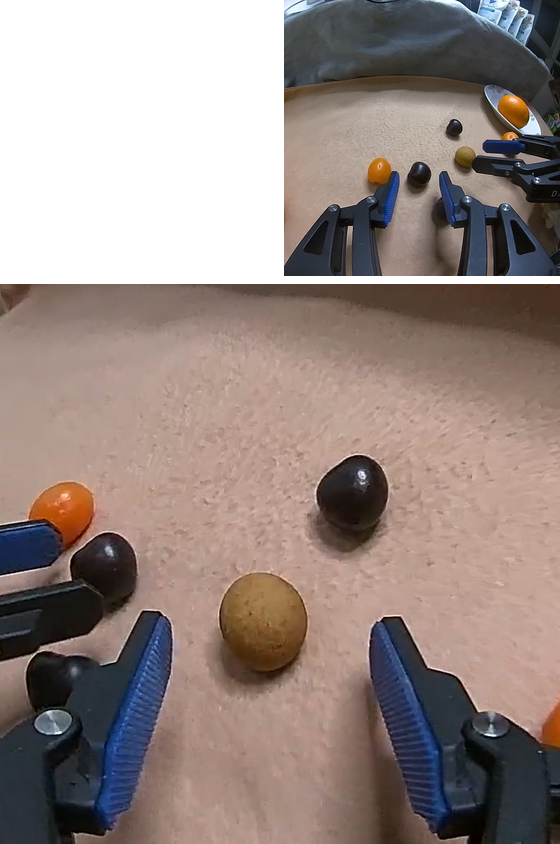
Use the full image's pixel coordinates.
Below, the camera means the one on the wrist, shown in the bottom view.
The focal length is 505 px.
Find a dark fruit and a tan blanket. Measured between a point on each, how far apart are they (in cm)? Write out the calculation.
Dark fruit: at (350, 492), depth ≈ 15.0 cm
Tan blanket: at (425, 408), depth ≈ 17.9 cm
Offset in the image plane ≈ 4.7 cm
Depth offset = 17.9 - 15.0 = 2.9 cm
Total distance = √(offset in the image plane² + depth offset²) = √(4.7² + 2.9²) = 5.5 cm
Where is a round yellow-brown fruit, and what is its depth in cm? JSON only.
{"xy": [264, 623], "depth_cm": 13.2}
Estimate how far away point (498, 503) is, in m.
0.15
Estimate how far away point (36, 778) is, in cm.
6.2
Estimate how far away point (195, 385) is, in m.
0.23
